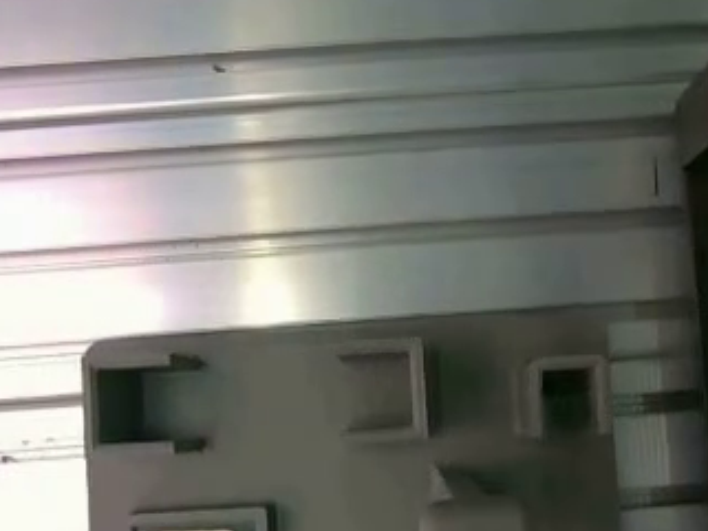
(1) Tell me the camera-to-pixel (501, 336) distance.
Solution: ~0.359 m.
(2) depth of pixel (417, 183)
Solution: ~0.377 m.
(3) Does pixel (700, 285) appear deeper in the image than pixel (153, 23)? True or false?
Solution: False.
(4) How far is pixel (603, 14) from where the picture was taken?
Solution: ~0.381 m.
